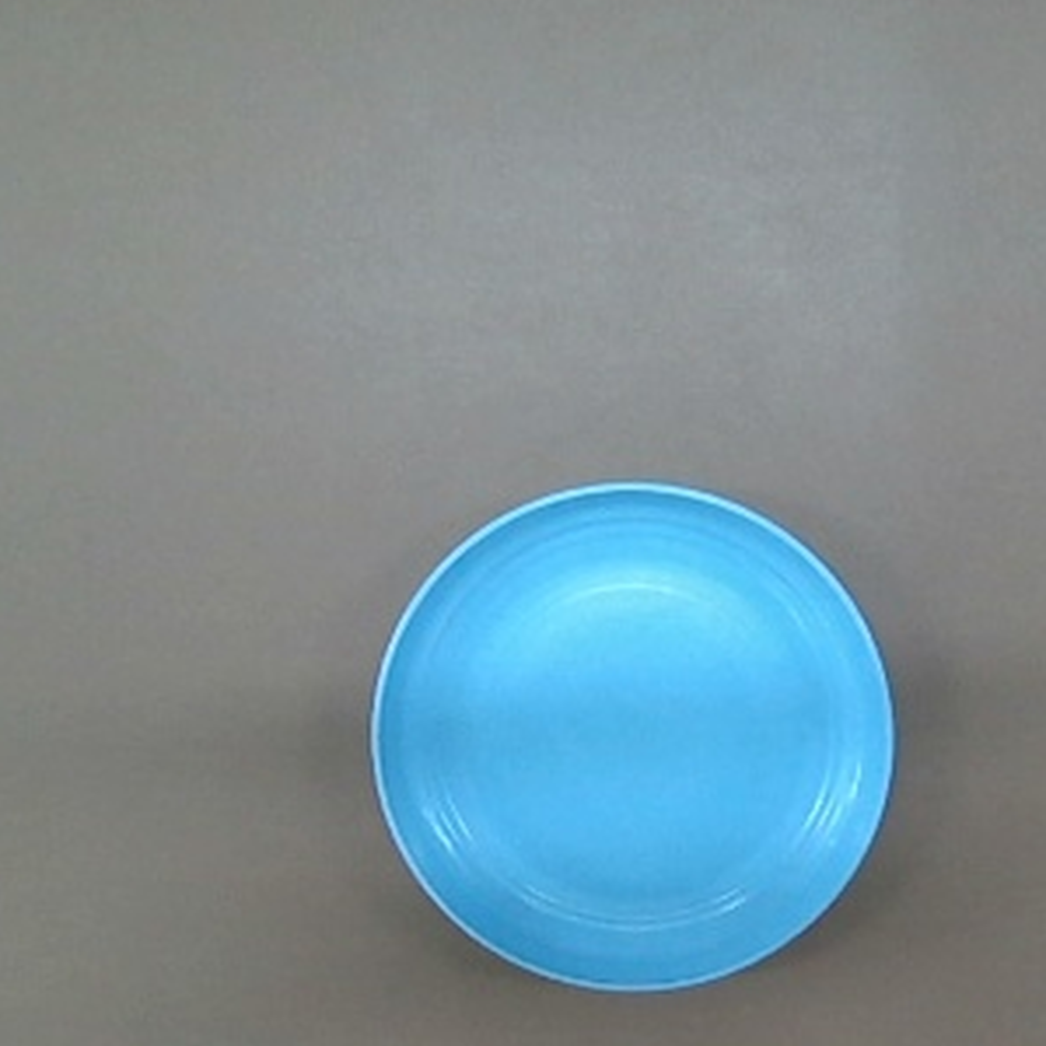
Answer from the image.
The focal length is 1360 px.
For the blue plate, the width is 19.7 cm.
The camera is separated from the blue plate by 53.5 cm.
